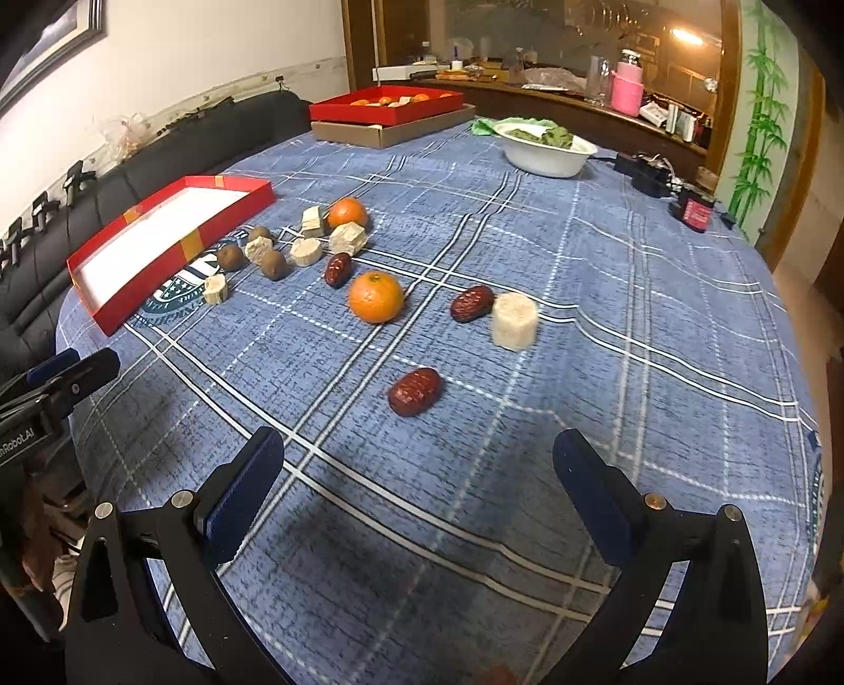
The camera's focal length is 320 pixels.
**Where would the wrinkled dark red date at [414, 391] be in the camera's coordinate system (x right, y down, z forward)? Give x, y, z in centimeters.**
[-0.1, 2.2, 15.1]

